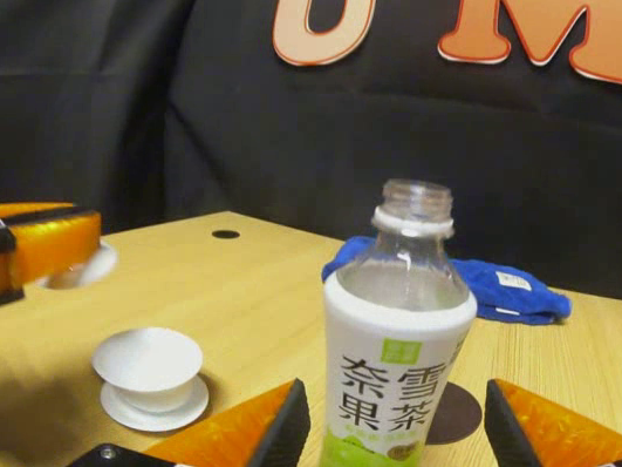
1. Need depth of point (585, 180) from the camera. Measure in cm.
The camera is 42.3 centimeters from point (585, 180).
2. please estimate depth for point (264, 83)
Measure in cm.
Looks like 75.8 centimeters.
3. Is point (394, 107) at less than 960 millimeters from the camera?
Yep
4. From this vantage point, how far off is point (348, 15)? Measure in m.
Looks like 0.599 meters.
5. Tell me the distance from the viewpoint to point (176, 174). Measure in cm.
Close to 100.9 centimeters.
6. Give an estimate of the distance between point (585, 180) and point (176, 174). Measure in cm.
About 97.5 centimeters, straight-line.
